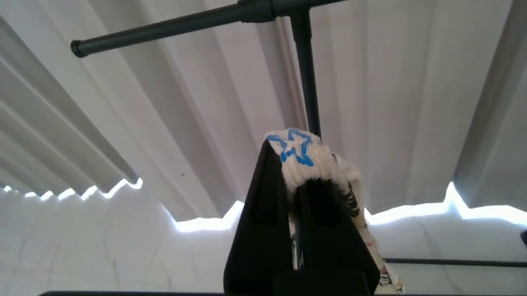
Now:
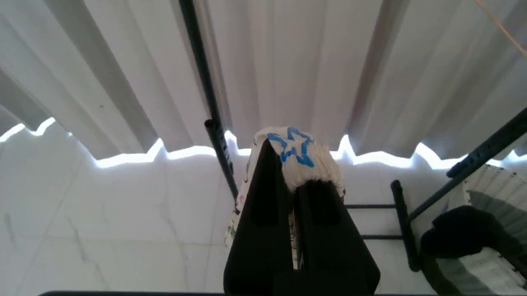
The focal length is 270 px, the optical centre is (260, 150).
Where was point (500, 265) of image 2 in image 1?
out of view
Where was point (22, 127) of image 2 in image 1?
[125, 182]
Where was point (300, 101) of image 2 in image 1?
[394, 145]
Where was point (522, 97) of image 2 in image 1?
out of view
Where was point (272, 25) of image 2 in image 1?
[362, 72]
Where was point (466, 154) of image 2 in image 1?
out of view
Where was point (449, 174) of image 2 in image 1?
out of view
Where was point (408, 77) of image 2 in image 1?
out of view
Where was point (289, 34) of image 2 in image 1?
[382, 77]
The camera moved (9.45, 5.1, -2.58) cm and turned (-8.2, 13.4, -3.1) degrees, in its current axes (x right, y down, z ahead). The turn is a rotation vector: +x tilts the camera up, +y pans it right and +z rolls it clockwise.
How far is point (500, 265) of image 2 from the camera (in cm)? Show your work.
In image 1: out of view, so can't triangulate
Depth by eye: about 71.4 cm
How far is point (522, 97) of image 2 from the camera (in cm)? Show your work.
In image 1: out of view, so can't triangulate
Depth by eye: about 97.2 cm
